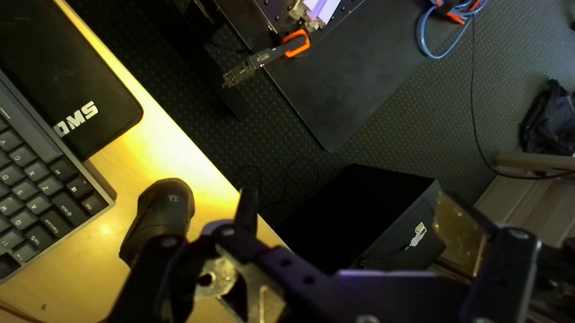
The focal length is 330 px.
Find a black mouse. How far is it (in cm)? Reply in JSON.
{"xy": [166, 209], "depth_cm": 38.5}
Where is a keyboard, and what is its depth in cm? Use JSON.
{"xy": [55, 198], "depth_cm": 34.2}
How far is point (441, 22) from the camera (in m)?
0.568
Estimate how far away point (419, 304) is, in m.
0.085
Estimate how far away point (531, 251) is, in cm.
10.6
